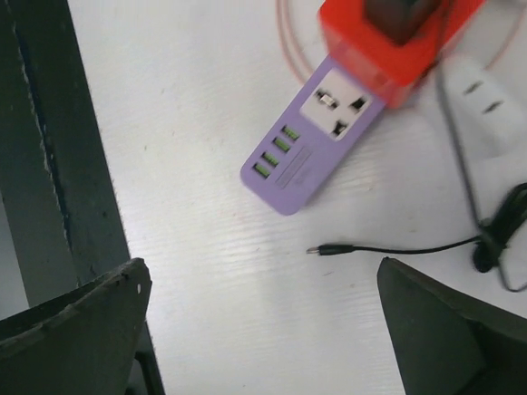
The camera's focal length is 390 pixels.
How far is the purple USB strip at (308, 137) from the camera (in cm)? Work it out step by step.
Real size ≈ 4.9 cm
Opposite edges: (281, 115), (339, 162)
Apparent size = √((339 − 281)² + (162 − 115)²) = 75 px
Distance = focal length × real size / apparent size = 390 × 4.9 / 75 = 25.5 cm
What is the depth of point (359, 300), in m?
0.29
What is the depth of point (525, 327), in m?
0.08
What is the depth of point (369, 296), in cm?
28.9
